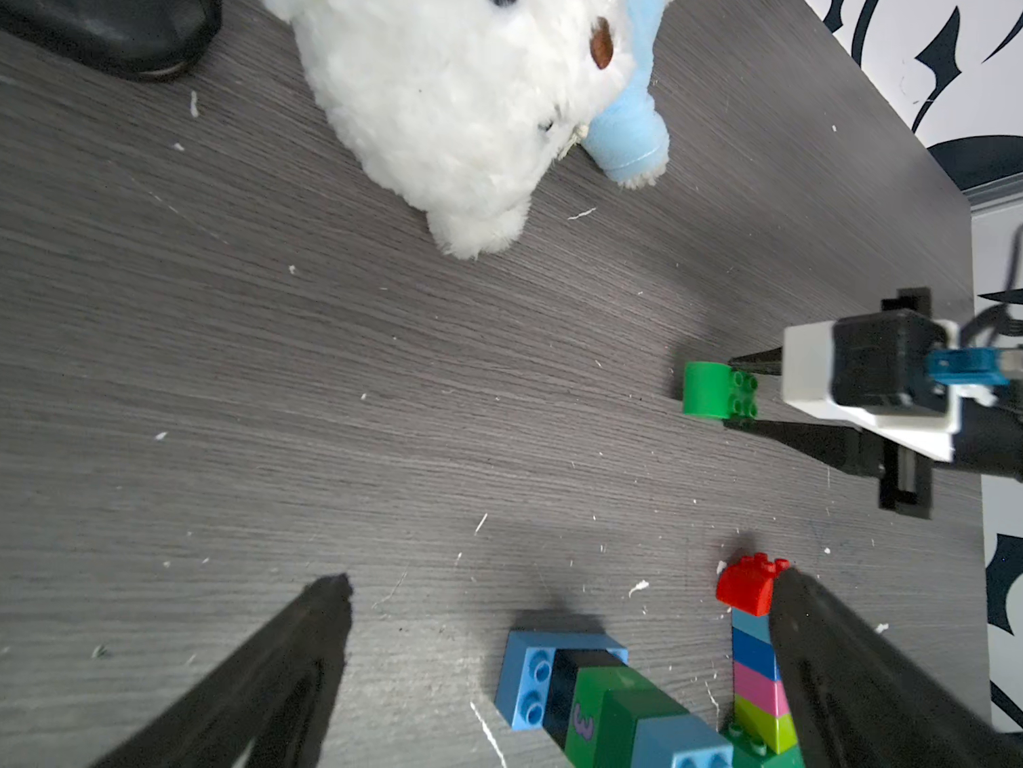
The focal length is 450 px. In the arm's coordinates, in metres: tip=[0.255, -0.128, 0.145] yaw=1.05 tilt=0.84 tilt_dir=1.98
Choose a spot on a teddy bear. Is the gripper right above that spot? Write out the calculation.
Teddy bear: pixel (478, 62)
Going straight down, the gripper lands at: (394, 512)
Gap right in the image: about -0.005 m, ignoring height (the point only appears right of the landing spot because of the viewpoint)
Gap up in the image: about 0.143 m
Image right, in the arm's axes = (cos(yaw), sin(yaw)) = (cos(1.05), sin(1.05)) = (0.498, 0.867)
Image up, in the arm's axes = (-sin(yaw), cos(yaw)) = (-0.867, 0.498)
Move = gap right * image right + gap up * image up = -0.005 * (0.498, 0.867) + 0.143 * (-0.867, 0.498) = (-0.126, 0.067) m
Goal = tip + move = (0.255, -0.128) + (-0.126, 0.067) = (0.129, -0.061) m
Distance to move = sqrt((-0.126)^2 + 0.067^2) = 0.143 m
Lined up (within 0.02 m)? 0.143 >= 0.02, so no
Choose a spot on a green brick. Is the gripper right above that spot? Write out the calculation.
Green brick: pixel (632, 704)
Going straight down, the gripper lands at: (394, 512)
Gap right in the image: about 0.080 m
Gap up in the image: about -0.068 m
Image right, in the arm's axes = (cos(yaw), sin(yaw)) = (cos(1.05), sin(1.05)) = (0.498, 0.867)
Image up, in the arm's axes = (-sin(yaw), cos(yaw)) = (-0.867, 0.498)
Move = gap right * image right + gap up * image up = 0.080 * (0.498, 0.867) + (-0.068) * (-0.867, 0.498) = (0.099, 0.035) m
Goal = tip + move = (0.255, -0.128) + (0.099, 0.035) = (0.354, -0.093) m
Distance to move = sqrt(0.099^2 + 0.035^2) = 0.105 m
Lined up (within 0.02 m)? 0.105 >= 0.02, so no
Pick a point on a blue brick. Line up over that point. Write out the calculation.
Blue brick: pixel (672, 741)
Going straight down, the gripper lands at: (394, 512)
Gap right in the image: about 0.080 m
Gap up in the image: about -0.071 m
Image right, in the arm's axes = (cos(yaw), sin(yaw)) = (cos(1.05), sin(1.05)) = (0.498, 0.867)
Image up, in the arm's axes = (-sin(yaw), cos(yaw)) = (-0.867, 0.498)
Move = gap right * image right + gap up * image up = 0.080 * (0.498, 0.867) + (-0.071) * (-0.867, 0.498) = (0.101, 0.034) m
Goal = tip + move = (0.255, -0.128) + (0.101, 0.034) = (0.356, -0.094) m
Distance to move = sqrt(0.101^2 + 0.034^2) = 0.107 m
Already lined up (within 0.02 m)? 0.107 >= 0.02, so no
